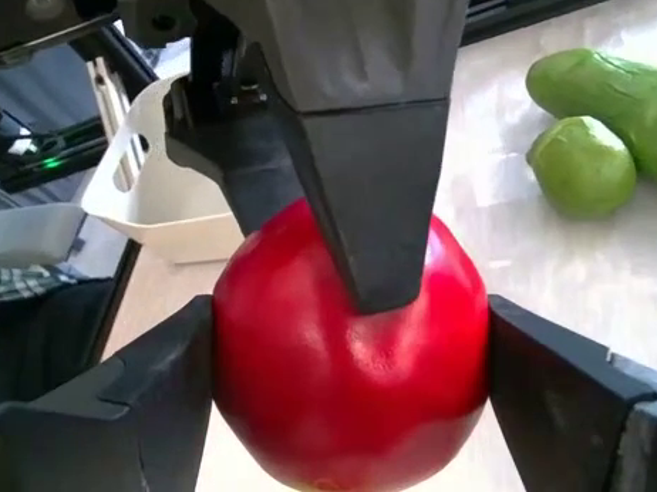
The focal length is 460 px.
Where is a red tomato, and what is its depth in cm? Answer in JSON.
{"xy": [351, 393], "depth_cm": 8.5}
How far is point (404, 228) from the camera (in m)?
0.085
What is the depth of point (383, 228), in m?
0.084
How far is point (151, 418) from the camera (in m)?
0.065
